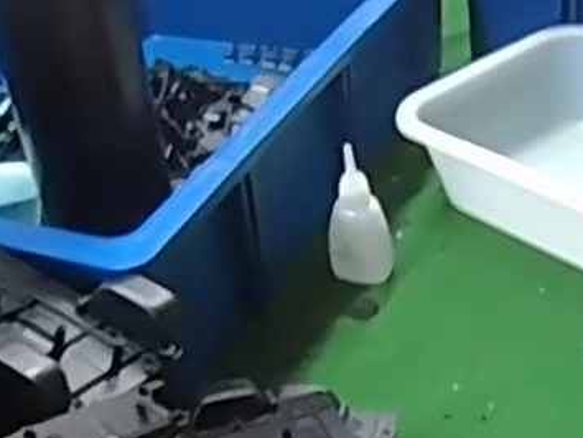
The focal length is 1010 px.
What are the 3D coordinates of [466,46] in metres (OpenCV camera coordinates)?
(0.137, -0.134, 0.778)

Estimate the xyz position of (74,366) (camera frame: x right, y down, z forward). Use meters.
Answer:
(-0.081, 0.056, 0.387)

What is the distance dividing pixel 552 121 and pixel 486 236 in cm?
12.8

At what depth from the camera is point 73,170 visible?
497mm

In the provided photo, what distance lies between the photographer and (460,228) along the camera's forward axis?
603 millimetres

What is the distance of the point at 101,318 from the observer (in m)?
0.414

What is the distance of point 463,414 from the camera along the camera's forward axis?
47.3 centimetres

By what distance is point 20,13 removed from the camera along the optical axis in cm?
44.3

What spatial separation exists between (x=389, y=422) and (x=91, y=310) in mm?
137

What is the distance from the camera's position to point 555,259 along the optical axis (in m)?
0.563

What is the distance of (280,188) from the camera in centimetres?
53.3

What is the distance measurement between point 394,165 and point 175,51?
0.284 meters

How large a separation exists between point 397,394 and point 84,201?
7.14 inches

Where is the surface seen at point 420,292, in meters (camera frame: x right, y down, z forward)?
(0.072, 0.041, 0.558)

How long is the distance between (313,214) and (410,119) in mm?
85

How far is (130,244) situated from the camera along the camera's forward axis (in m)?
0.431

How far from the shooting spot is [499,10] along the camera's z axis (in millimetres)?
728
